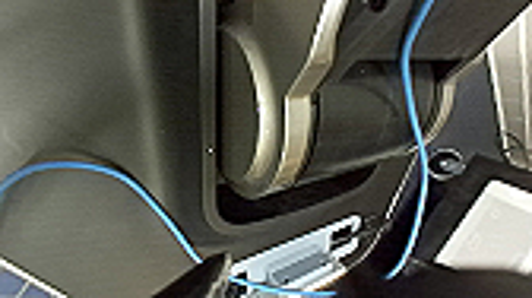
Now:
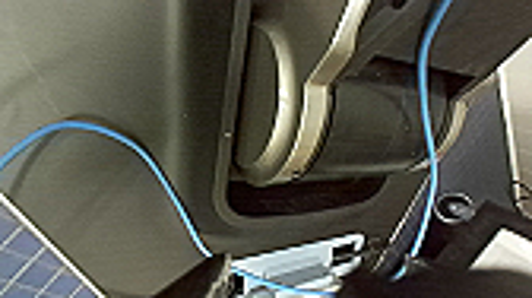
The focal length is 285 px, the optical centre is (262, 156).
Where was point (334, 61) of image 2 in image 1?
[313, 73]
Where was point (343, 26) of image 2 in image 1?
[320, 35]
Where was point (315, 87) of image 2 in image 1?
[296, 99]
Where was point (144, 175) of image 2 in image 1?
[128, 200]
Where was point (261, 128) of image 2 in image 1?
[244, 144]
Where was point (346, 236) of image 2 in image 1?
[343, 220]
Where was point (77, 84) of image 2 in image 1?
[38, 118]
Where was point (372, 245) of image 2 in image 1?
[368, 223]
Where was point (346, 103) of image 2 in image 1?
[331, 108]
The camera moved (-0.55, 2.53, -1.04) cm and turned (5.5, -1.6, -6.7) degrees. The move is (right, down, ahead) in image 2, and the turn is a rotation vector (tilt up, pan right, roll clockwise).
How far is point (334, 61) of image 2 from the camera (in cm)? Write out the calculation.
Same point in image 1: (313, 73)
Lens distortion: small
Corrected for the turn = (313, 73) rotated by (-5.5, 1.6, 6.7) degrees = (328, 108)
Shift in y = 108 - 61 = 47 px
Pixels from centre = 108 - 156 = -48 px
Depth = (focal length * move down - pixels from centre * move ahead) / shift = (285 * 2.53 - (-48) * (-1.04)) / 47 = (721.05 - 49.92) / 47 = 671.13 / 47 = 14.3 cm
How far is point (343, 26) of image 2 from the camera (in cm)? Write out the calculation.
Same point in image 1: (320, 35)
Lens distortion: small
Corrected for the turn = (320, 35) rotated by (-5.5, 1.6, 6.7) degrees = (338, 73)
Shift in y = 73 - 26 = 47 px
Pixels from centre = 73 - 156 = -83 px
Depth = (focal length * move down - pixels from centre * move ahead) / shift = (285 * 2.53 - (-83) * (-1.04)) / 47 = (721.05 - 86.32) / 47 = 634.73 / 47 = 13.5 cm
